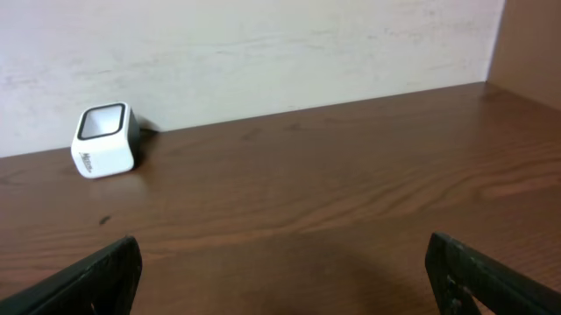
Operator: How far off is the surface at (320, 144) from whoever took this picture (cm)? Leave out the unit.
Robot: 48.0
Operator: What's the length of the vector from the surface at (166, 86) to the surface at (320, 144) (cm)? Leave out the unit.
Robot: 32.0
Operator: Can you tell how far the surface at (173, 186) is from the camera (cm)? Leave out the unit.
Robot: 42.4
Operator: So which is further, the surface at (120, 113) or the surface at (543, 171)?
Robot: surface at (120, 113)
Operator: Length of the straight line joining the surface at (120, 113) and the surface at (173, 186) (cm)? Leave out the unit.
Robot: 18.4
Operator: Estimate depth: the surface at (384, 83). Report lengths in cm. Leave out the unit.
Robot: 60.3
